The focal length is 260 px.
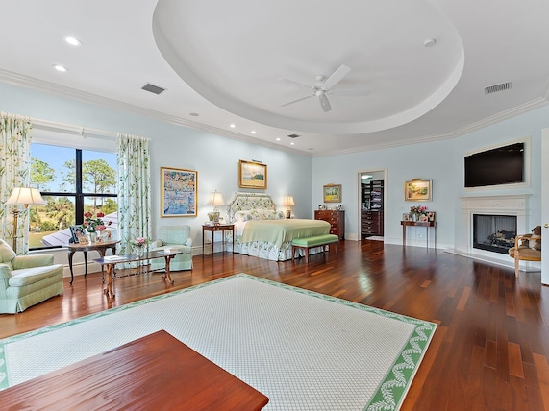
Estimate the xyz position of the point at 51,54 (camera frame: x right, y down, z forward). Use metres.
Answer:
(-2.83, -1.93, 3.43)

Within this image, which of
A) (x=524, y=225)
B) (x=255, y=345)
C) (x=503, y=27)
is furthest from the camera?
(x=524, y=225)

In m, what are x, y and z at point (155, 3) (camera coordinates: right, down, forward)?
(-1.13, -1.93, 2.54)

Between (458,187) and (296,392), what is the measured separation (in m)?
6.92

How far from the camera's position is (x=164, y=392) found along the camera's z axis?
41.8 inches

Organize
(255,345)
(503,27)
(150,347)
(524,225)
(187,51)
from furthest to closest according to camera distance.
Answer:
1. (524,225)
2. (187,51)
3. (503,27)
4. (255,345)
5. (150,347)

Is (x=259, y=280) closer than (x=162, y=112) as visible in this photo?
Yes

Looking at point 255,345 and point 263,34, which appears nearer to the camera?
point 255,345

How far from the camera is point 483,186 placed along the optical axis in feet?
18.8

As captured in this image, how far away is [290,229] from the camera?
5.57 meters

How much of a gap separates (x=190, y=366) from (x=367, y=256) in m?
5.36

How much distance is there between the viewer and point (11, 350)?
7.30 ft

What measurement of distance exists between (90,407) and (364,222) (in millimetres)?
9761

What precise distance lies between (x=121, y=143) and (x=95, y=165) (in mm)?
679

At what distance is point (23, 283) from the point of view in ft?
9.95

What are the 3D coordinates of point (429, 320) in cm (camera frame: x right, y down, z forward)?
(161, 119, 267)

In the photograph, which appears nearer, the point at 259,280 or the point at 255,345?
the point at 255,345

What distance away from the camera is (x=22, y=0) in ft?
8.37

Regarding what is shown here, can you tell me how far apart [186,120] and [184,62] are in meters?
2.10

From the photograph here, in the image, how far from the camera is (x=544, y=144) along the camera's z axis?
3.75 metres

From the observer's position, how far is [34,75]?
13.1ft

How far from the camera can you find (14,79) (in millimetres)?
3971

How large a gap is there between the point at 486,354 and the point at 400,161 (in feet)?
21.6
